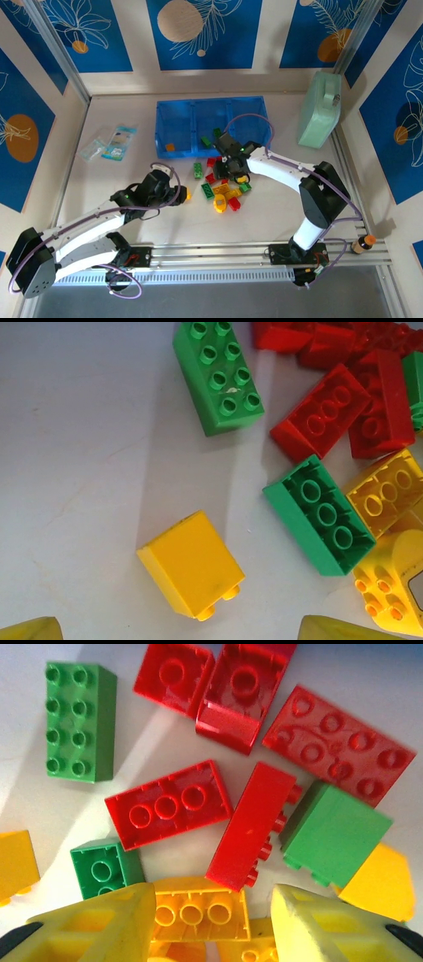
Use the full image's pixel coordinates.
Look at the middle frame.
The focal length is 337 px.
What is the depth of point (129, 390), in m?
0.19
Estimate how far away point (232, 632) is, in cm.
18.2
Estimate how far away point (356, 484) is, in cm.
20.5
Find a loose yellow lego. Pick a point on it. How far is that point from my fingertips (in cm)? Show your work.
Where the fingertips would meet: pixel (180, 633), depth ≈ 9.4 cm
Loose yellow lego: pixel (191, 563), depth ≈ 15.0 cm
Ahead = object depth - fingertip depth = 15.0 - 9.4 = 5.6 cm
Right of the fingertips ≈ 0.6 cm
Down from the fingertips ≈ -1.1 cm
Distance = √(ahead² + right² + down²) = √(5.6² + 0.6² + (-1.1)²) = 5.7 cm
